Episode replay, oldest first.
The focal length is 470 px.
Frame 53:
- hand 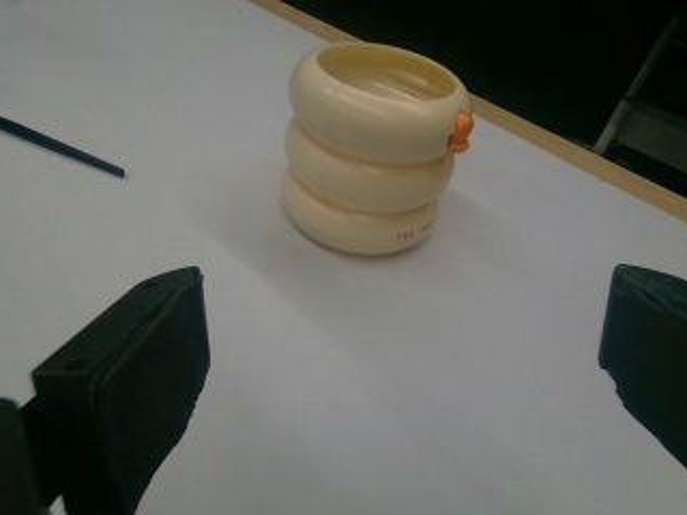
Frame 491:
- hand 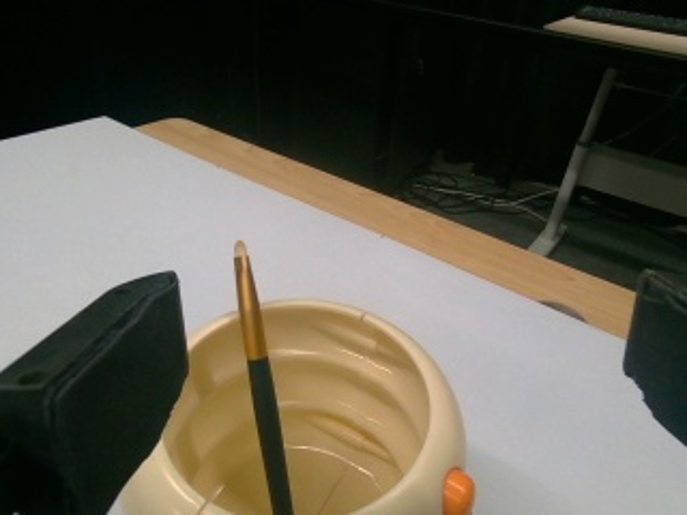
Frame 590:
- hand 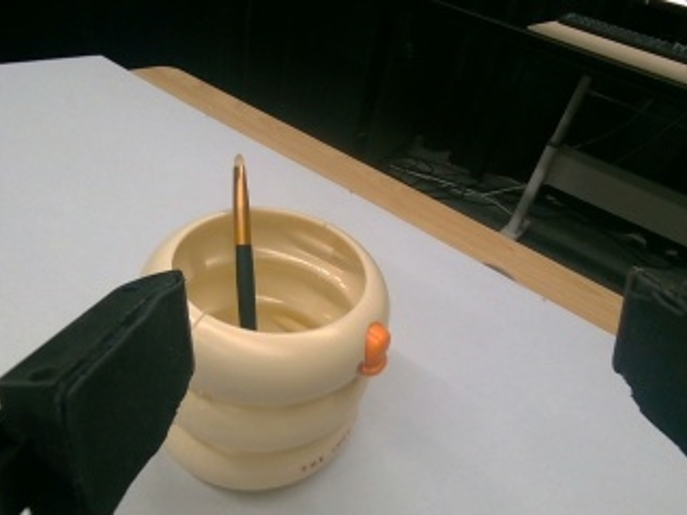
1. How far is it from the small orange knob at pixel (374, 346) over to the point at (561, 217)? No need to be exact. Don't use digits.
eighty-two inches
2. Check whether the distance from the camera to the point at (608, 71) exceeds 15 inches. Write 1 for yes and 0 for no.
1
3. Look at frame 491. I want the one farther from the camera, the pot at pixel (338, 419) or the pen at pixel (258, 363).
the pot
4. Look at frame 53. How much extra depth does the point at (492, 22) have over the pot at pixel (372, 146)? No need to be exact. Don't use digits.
fifty-seven inches
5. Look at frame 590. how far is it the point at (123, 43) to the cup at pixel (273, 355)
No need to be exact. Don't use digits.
fifty-one inches
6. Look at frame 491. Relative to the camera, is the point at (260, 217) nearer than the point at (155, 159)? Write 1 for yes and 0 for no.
1
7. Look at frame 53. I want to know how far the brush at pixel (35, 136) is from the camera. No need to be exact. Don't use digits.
thirteen inches
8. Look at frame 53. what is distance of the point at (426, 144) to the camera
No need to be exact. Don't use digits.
nine inches
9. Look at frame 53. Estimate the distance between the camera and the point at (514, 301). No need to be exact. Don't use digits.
eleven inches
